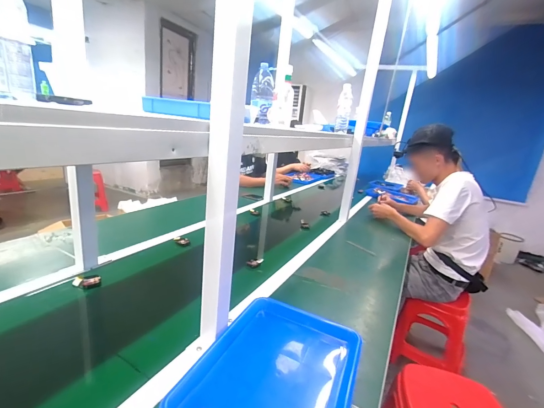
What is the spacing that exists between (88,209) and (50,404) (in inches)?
19.82

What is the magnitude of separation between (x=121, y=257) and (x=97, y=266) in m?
0.070

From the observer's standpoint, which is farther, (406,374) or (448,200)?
(448,200)

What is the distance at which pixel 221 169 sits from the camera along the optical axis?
0.456 metres

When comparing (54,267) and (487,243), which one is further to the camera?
(487,243)

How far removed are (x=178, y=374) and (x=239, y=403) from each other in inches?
4.65

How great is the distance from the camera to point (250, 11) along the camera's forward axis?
40.8cm

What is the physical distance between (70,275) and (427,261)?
5.213 ft

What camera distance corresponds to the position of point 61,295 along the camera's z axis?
0.658 m

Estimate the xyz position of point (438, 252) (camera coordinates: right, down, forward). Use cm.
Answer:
(89.3, 25.9, 150.6)

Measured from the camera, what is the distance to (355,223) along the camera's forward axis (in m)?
1.507

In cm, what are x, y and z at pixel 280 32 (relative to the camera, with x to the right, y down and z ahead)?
(4.3, -84.9, 138.8)

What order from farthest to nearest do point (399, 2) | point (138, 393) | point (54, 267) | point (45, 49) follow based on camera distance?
1. point (399, 2)
2. point (54, 267)
3. point (45, 49)
4. point (138, 393)

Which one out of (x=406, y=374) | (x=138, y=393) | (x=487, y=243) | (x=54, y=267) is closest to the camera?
(x=138, y=393)

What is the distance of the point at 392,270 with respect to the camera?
41.80 inches

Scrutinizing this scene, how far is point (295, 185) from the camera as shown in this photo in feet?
7.382

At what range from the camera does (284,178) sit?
6.393ft

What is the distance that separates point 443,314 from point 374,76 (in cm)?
124.1

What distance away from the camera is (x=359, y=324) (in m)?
0.673

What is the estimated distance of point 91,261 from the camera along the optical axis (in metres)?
0.744

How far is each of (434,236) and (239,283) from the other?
37.03 inches

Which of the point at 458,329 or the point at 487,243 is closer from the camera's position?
the point at 487,243

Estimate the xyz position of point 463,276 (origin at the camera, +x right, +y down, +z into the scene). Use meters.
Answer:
(0.974, 0.371, 1.427)
